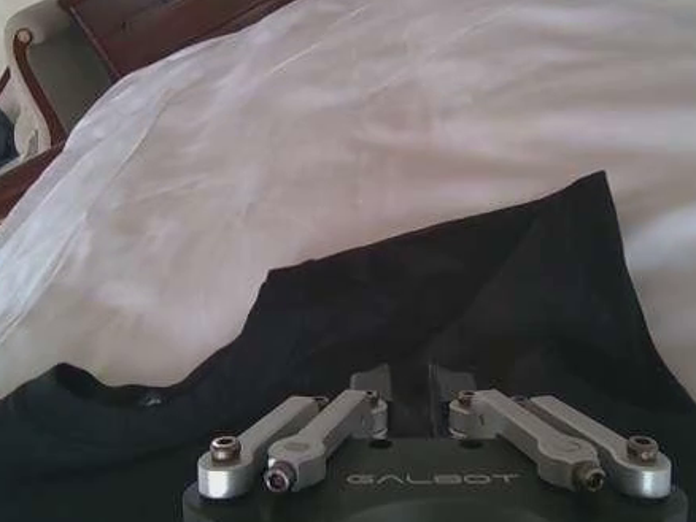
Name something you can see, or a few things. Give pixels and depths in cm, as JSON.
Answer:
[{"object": "black sleeve fabric", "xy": [483, 287], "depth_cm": 30.7}]

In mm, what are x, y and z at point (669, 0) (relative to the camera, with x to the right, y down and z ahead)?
(248, -201, 459)

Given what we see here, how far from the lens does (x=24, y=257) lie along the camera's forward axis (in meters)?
0.719

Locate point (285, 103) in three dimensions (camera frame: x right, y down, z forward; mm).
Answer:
(-70, -179, 708)

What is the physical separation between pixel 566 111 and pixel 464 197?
93 mm

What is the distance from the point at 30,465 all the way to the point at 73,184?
1.914 feet

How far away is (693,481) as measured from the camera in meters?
0.194

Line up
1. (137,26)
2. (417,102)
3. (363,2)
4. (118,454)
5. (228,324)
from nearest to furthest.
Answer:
(118,454)
(228,324)
(417,102)
(363,2)
(137,26)

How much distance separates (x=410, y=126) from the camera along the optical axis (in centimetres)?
49.9

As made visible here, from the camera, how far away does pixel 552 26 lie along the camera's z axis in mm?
513

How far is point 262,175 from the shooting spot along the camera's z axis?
1.849ft

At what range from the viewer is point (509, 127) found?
0.422 meters

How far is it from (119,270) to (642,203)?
1.367ft

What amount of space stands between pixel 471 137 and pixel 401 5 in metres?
0.445

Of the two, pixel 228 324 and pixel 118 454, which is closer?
pixel 118 454

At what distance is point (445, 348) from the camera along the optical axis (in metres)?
0.292

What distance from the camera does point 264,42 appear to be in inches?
40.90

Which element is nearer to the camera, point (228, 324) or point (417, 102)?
point (228, 324)
